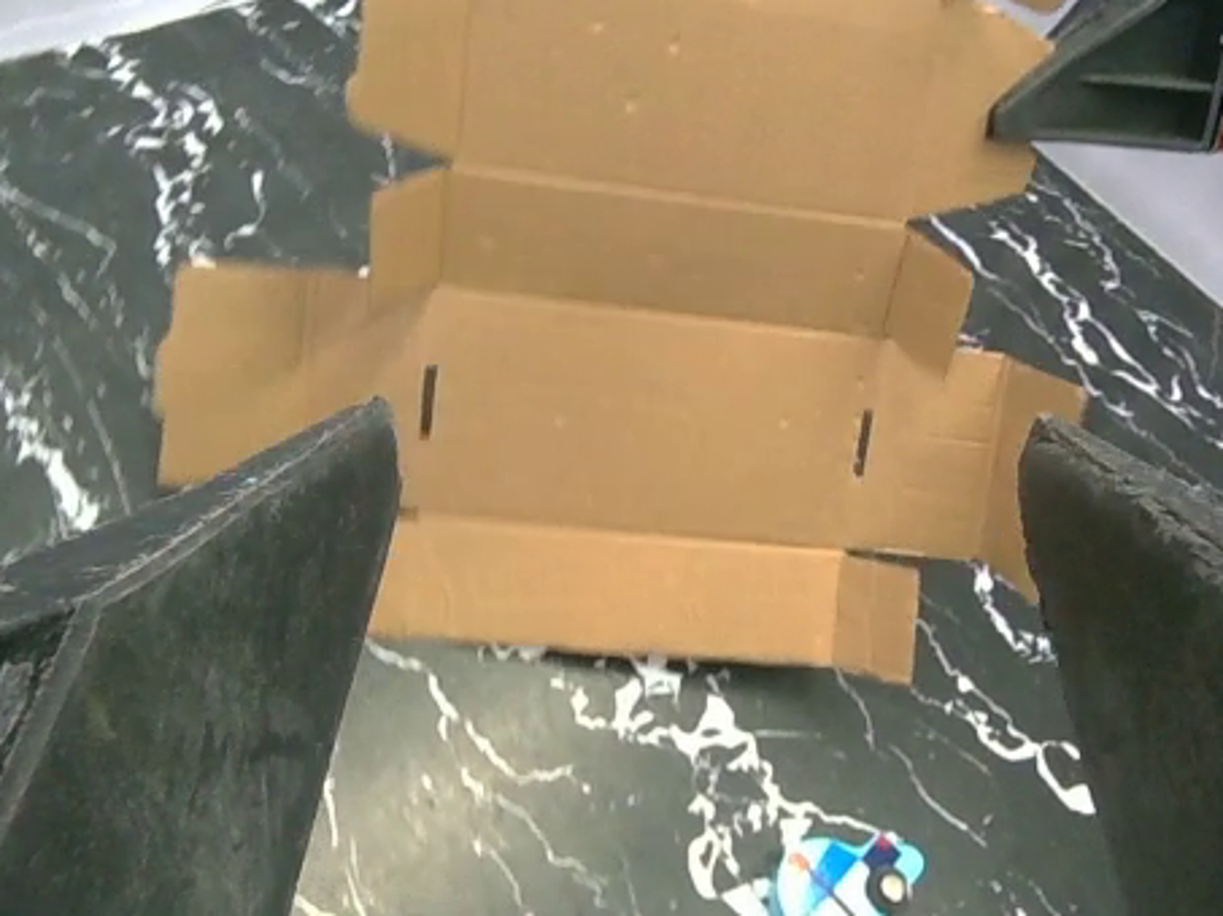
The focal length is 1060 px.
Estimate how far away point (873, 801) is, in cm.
43.2
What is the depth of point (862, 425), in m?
0.419
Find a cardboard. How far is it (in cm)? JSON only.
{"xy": [700, 55], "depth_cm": 35.4}
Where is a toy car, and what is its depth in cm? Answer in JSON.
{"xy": [838, 893], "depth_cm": 38.9}
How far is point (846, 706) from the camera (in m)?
0.454
